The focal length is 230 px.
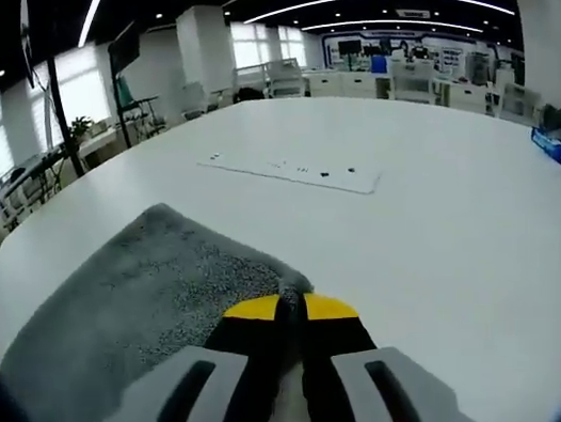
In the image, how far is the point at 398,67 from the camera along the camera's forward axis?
1823 mm

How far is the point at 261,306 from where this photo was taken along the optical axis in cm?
9.9

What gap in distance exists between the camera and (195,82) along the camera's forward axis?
2877 mm

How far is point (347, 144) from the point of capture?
1.119ft

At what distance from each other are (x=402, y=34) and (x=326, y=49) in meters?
2.42

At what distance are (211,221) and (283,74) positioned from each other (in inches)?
109.17

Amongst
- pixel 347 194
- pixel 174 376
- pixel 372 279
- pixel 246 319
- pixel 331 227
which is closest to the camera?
pixel 174 376

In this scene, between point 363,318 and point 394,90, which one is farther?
point 394,90

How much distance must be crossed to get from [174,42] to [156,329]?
221.80 inches

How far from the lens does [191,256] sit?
0.540 ft

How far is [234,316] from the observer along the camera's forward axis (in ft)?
0.29

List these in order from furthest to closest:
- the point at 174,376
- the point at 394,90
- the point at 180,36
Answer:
1. the point at 180,36
2. the point at 394,90
3. the point at 174,376

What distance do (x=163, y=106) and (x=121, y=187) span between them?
476.7cm

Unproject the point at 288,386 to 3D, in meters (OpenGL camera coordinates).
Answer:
(0.003, -0.090, -0.091)

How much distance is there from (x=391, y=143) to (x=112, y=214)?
0.45m

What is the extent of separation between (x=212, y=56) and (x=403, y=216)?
15.497ft

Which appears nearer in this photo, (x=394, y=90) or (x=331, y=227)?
(x=331, y=227)

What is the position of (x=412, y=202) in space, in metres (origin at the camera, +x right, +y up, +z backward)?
(0.131, 0.007, -0.198)

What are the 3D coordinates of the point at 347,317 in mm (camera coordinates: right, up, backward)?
(28, -46, -87)

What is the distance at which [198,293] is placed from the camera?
13.6cm

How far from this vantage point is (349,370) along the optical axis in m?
0.05

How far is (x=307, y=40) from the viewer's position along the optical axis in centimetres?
541.9

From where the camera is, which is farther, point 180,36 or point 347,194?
point 180,36
